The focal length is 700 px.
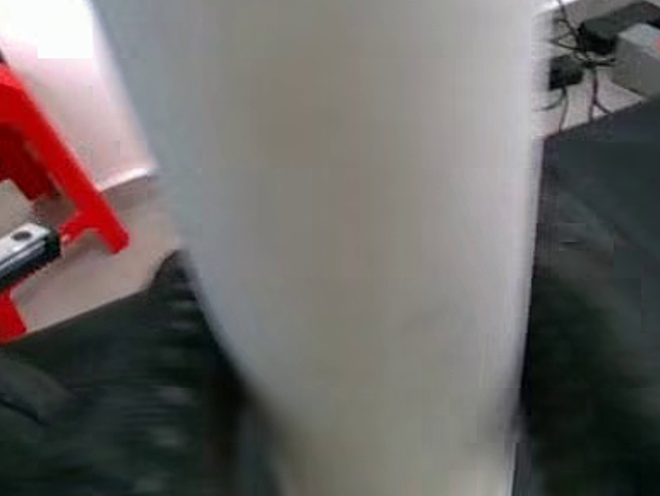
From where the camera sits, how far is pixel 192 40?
2.16 inches

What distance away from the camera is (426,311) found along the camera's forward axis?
2.37 inches

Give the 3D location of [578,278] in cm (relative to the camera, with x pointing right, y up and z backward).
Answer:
(2.5, -0.3, -7.0)

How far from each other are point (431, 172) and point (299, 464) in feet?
0.134

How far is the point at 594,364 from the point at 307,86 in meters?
0.036

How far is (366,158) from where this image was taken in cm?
5.5

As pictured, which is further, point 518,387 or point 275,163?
point 518,387

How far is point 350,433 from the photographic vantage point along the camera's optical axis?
0.232 feet

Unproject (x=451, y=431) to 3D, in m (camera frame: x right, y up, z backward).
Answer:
(0.013, -0.019, -0.072)

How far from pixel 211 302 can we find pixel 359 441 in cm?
2.1

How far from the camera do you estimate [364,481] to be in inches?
3.03

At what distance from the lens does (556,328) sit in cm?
6.9

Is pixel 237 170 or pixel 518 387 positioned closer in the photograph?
pixel 237 170

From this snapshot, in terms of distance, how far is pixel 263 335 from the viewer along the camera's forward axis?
0.210 ft

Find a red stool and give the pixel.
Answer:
(19, 163)

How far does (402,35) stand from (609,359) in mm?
34

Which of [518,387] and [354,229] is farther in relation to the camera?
[518,387]

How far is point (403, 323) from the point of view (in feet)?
0.199
